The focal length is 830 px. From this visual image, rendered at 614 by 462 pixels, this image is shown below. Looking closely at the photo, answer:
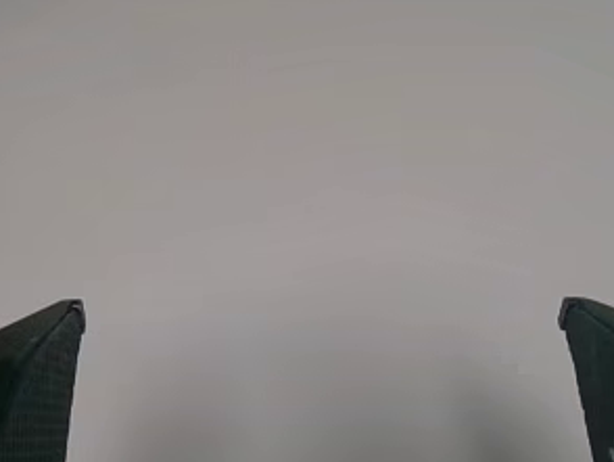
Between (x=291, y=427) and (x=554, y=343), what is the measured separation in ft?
0.260

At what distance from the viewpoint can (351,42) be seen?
32.3cm

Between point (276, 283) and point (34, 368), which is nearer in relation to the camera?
point (34, 368)

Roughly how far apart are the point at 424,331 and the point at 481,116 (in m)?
0.096

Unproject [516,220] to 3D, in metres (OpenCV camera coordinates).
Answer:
(0.066, -0.003, 0.264)

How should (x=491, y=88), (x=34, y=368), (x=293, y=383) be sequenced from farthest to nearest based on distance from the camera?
(x=491, y=88), (x=293, y=383), (x=34, y=368)

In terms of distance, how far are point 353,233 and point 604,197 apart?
8.3cm

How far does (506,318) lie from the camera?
0.788 ft

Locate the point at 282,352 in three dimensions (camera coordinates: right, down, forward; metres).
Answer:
(-0.007, 0.034, 0.229)

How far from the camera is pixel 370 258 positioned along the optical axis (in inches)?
9.94

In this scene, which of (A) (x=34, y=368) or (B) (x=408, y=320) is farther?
(B) (x=408, y=320)

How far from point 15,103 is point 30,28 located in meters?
0.048

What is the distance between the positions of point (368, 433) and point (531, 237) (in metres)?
0.087

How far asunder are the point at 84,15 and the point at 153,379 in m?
0.182

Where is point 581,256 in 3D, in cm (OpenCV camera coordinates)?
(8.3, 0.8, 25.5)

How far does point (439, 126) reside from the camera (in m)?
0.291

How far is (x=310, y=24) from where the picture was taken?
13.03 inches

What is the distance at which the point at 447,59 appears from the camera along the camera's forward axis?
31.8 cm

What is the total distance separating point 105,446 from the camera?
0.205 meters

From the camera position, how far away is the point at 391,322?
238 mm

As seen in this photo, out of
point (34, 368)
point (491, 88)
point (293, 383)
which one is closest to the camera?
point (34, 368)

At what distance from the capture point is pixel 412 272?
250 mm
